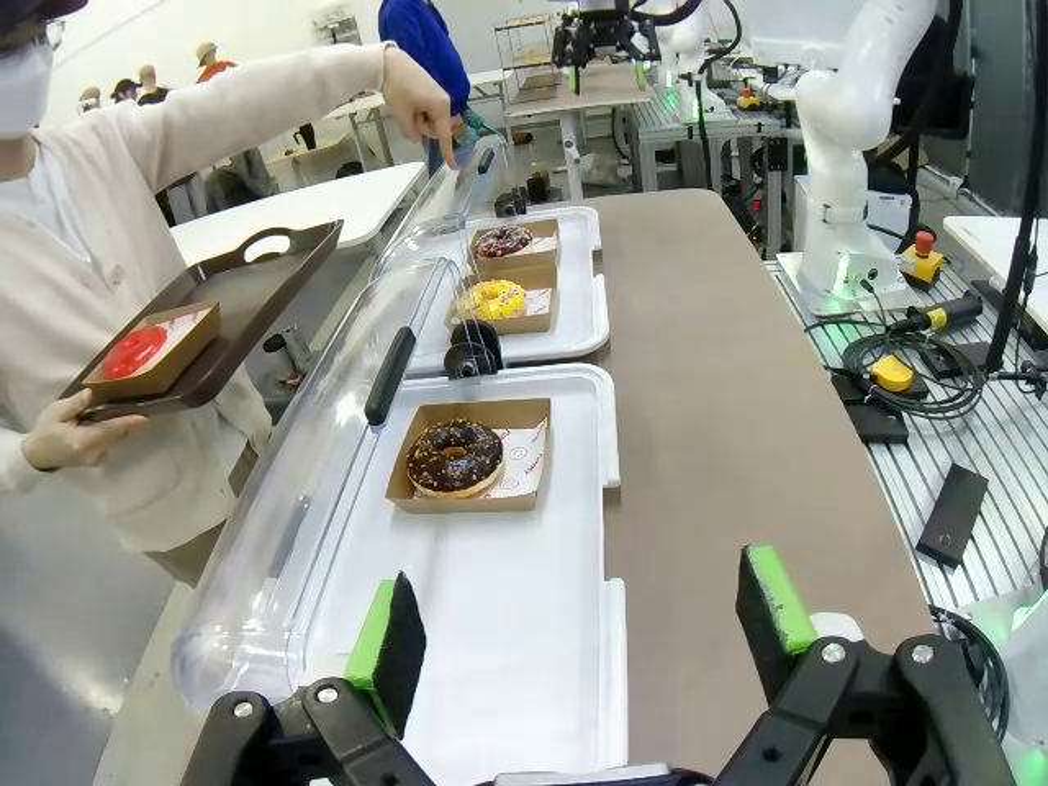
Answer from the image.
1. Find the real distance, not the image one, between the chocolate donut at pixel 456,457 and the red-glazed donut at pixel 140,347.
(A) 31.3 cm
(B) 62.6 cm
A
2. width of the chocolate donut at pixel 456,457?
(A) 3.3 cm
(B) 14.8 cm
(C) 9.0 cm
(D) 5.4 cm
C
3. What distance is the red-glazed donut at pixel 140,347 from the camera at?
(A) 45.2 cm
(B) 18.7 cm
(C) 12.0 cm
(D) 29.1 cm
A
